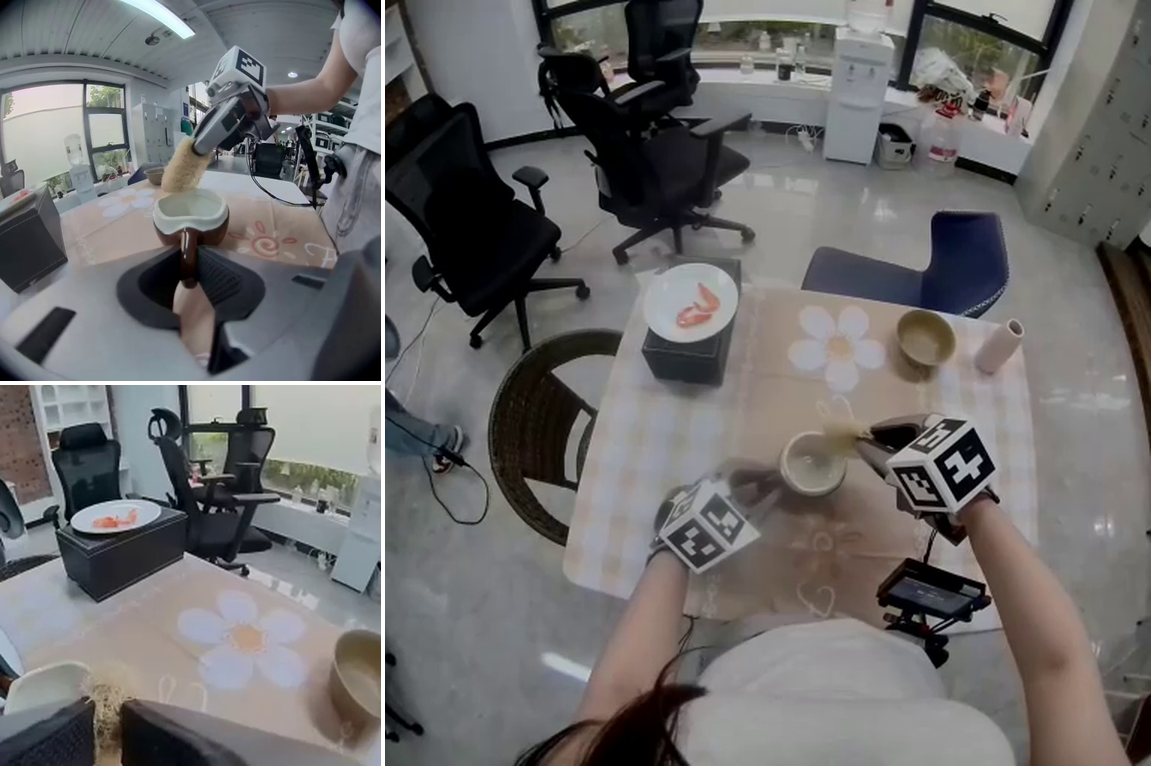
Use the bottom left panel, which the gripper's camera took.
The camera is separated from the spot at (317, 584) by 189 cm.
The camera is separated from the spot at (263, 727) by 21 cm.
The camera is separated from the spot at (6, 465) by 210 cm.
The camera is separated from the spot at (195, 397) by 258 cm.
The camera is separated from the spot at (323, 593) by 180 cm.
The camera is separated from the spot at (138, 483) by 325 cm.
